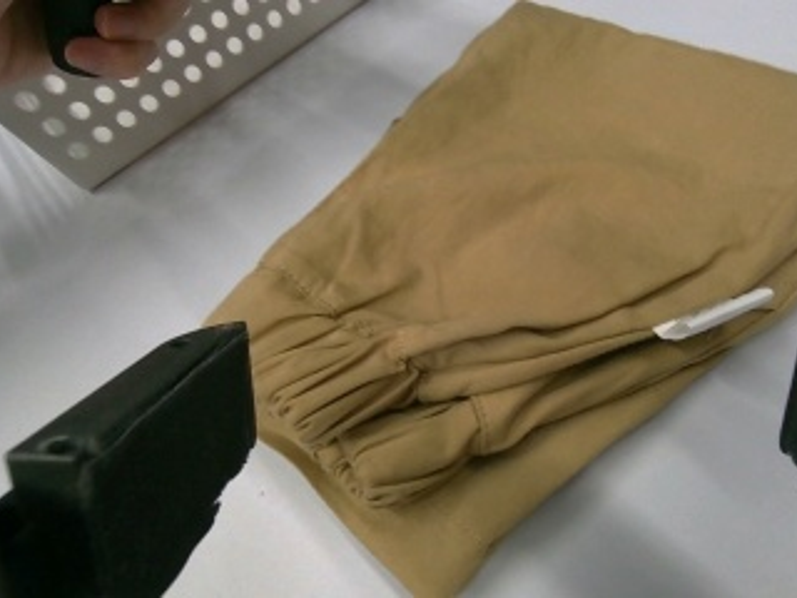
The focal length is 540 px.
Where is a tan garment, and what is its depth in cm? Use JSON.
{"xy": [618, 178], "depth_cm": 19.0}
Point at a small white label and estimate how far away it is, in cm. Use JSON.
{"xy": [693, 325], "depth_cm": 13.5}
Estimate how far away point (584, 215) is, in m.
0.185
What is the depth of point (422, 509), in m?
0.149
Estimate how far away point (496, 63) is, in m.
0.231
